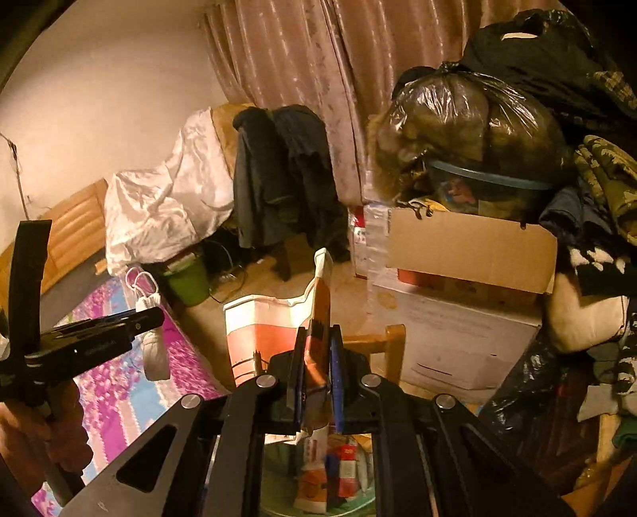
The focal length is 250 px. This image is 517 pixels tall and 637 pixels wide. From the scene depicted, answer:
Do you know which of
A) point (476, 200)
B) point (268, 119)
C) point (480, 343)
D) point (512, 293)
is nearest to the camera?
point (476, 200)

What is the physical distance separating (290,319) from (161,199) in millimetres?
1582

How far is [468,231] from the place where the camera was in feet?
1.373

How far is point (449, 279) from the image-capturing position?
0.559 meters

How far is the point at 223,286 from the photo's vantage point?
159.8cm

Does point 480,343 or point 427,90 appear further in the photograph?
point 480,343

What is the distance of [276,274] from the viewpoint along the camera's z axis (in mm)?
1652

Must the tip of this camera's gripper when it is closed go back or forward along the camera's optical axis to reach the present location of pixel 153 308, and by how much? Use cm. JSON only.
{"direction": "forward", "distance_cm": 5.8}

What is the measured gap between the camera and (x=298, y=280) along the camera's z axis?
5.089 ft

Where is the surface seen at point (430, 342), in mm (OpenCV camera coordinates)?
(329, 210, 648)

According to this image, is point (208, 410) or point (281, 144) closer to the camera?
point (208, 410)

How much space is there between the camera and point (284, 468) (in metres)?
0.297

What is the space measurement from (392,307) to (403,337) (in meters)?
0.308

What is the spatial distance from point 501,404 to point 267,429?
2.253ft

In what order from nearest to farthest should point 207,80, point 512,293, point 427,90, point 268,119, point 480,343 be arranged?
point 427,90 → point 512,293 → point 480,343 → point 268,119 → point 207,80

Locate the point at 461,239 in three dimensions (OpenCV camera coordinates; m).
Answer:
(0.286, -0.065, 0.429)

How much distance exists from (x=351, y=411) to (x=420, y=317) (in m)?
0.634

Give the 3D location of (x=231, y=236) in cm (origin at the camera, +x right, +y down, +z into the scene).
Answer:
(-59.0, -23.6, 157.8)

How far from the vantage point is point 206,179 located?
1368 mm

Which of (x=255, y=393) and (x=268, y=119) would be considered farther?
(x=268, y=119)

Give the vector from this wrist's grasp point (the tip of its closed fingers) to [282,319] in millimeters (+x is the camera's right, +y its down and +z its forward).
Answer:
(-20, -10, 1)

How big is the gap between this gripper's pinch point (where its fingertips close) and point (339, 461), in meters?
0.299

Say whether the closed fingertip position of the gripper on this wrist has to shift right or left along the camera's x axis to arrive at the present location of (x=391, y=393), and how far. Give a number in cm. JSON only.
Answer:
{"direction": "right", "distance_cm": 2.2}

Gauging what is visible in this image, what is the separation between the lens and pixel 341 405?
6.7cm

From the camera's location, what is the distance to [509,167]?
29.5cm

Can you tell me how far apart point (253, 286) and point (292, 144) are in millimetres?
928

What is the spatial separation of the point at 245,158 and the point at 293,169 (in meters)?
0.239
